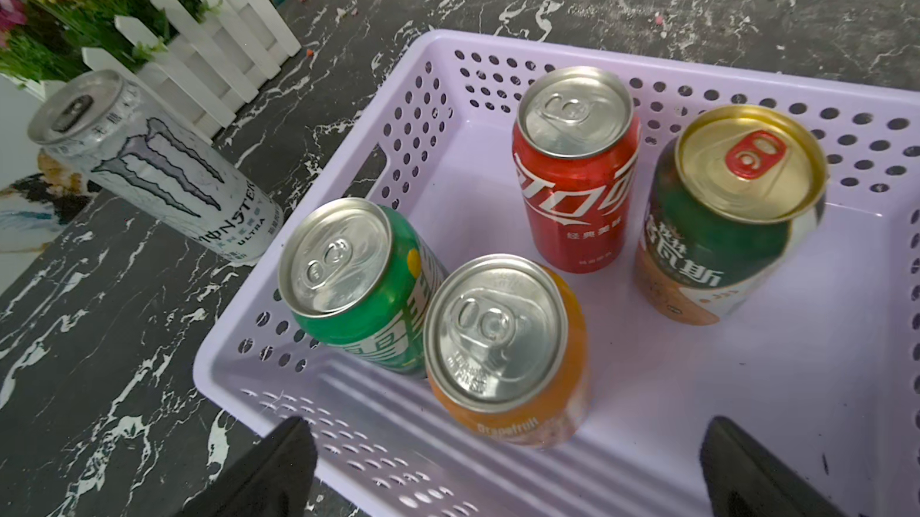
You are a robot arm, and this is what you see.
In comparison with the orange can seen at (x=504, y=324), is the green can seen at (x=363, y=275) positioned left or right in the photo?
Answer:
left
Say the gripper slides left. Does it end up farther from the red can seen at (x=578, y=124)?
Answer:
Yes
To increase the distance from the red can seen at (x=578, y=124), which vertical direction in the image should the gripper take?
Answer:
down
Moving forward 100 mm, would the gripper's fingertips go farther than the green can seen at (x=363, y=275)?
Answer:
Yes
